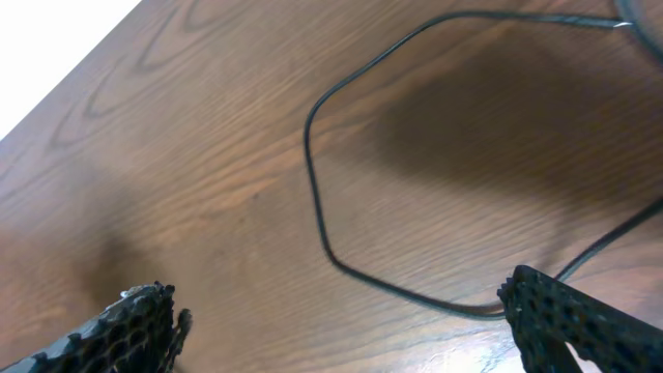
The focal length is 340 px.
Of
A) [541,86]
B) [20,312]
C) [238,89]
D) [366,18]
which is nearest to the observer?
[541,86]

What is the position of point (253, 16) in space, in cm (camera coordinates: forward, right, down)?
(36.3, -8.1, -18.3)

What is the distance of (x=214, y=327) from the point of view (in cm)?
31.1

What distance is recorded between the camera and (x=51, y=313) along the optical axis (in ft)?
1.370

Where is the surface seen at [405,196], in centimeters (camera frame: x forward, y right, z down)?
(25.8, 5.9, 0.9)

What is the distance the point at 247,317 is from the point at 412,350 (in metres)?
0.146

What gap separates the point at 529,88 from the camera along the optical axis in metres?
0.235

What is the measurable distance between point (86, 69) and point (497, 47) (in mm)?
542

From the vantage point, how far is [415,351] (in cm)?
23.6

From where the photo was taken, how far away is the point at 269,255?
0.300 metres

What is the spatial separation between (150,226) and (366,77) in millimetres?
280

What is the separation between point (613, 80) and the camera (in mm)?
215

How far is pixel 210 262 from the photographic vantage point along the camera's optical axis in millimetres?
326

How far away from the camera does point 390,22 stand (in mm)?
291

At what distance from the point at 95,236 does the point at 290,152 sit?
28.4 cm

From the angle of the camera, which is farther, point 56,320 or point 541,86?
point 56,320

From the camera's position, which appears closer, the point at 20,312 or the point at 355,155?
the point at 355,155

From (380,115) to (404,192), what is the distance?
0.223ft

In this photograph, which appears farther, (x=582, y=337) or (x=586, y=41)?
(x=586, y=41)

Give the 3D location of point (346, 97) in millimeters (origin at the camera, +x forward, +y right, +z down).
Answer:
(295, 16, -76)

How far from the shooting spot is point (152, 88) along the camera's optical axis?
413mm

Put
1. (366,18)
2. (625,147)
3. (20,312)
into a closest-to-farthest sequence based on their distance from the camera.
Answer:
(625,147)
(366,18)
(20,312)

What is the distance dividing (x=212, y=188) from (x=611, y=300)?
1.069ft
